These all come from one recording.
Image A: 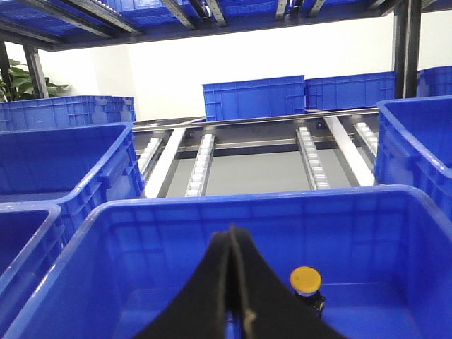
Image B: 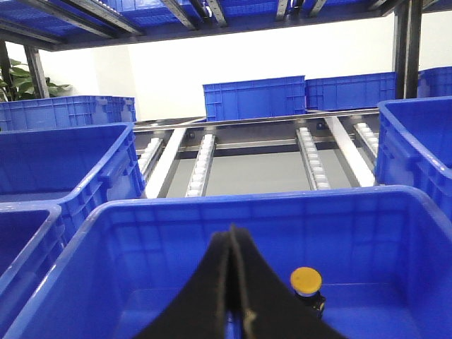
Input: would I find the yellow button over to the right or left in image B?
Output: right
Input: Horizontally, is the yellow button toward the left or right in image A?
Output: right
